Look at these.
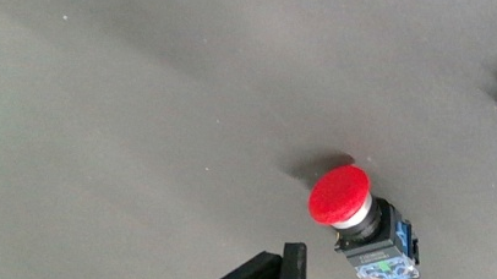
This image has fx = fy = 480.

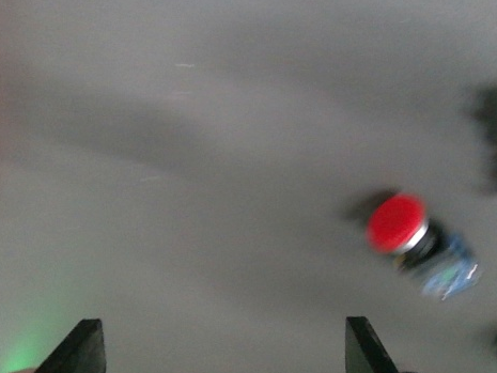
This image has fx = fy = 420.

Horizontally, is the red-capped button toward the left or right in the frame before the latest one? right
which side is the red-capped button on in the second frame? right
